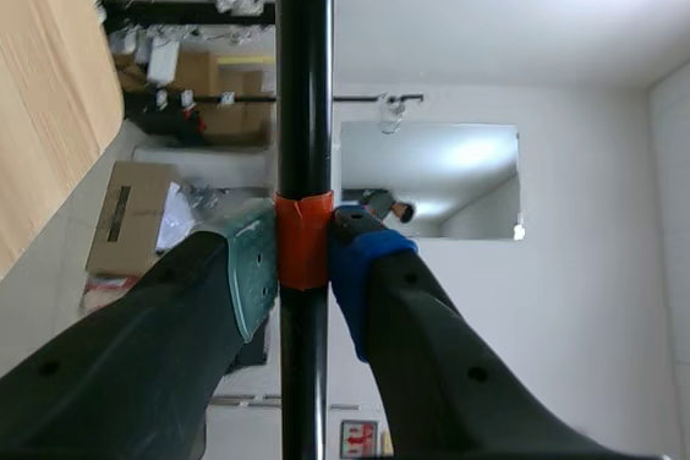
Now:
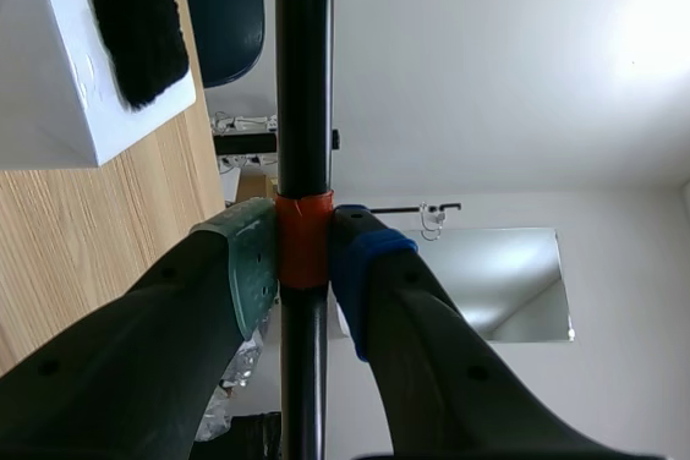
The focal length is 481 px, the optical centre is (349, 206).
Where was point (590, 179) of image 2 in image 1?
[558, 76]
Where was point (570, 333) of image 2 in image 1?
[518, 231]
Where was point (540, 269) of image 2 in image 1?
[496, 166]
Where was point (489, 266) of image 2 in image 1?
[445, 160]
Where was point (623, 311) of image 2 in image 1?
[571, 212]
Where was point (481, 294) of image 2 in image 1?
[433, 188]
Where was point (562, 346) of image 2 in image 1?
[509, 245]
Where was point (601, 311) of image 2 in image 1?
[550, 212]
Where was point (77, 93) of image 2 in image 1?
out of view
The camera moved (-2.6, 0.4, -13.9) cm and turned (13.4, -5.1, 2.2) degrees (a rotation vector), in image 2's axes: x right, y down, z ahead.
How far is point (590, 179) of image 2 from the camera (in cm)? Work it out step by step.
Match in image 1: (558, 76)
Lens distortion: small
Without the rotation = (558, 76) rotated by (-13.4, 5.1, -2.2) degrees = (599, 180)
Shift in x = 599 - 590 = 9 px, too small to triangulate
Depth ≈ 247.0 cm
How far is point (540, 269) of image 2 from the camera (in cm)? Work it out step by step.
Match in image 1: (496, 166)
Lens distortion: small
Without the rotation = (496, 166) rotated by (-13.4, 5.1, -2.2) degrees = (546, 273)
Shift in x = 546 - 540 = 6 px, too small to triangulate
Depth ≈ 247.1 cm
